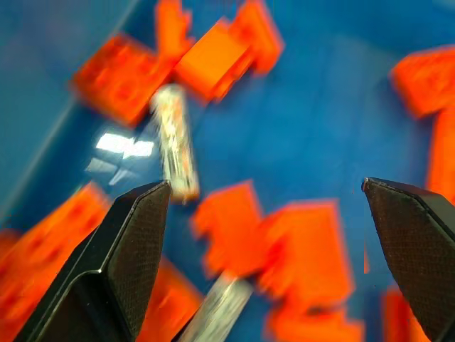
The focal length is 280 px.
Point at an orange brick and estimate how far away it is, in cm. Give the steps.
Location: (117, 81)
Endpoints: (93, 56), (148, 98)
Span in the image = sqrt((148 - 93)^2 + (98 - 56)^2) = 69 px
Actual span ≈ 3.1 cm
Distance = focal length * actual span / span in the image = 280 * 3.1 / 69 = 12.6 cm
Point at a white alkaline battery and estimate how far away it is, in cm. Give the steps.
Location: (168, 103)
Endpoints: (160, 146), (191, 141)
Span in the image = sqrt((191 - 160)^2 + (146 - 141)^2) = 31 px
Actual span ≈ 1.4 cm
Distance = focal length * actual span / span in the image = 280 * 1.4 / 31 = 12.6 cm
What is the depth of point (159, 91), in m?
0.130
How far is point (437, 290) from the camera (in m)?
0.066
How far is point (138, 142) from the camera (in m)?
0.128
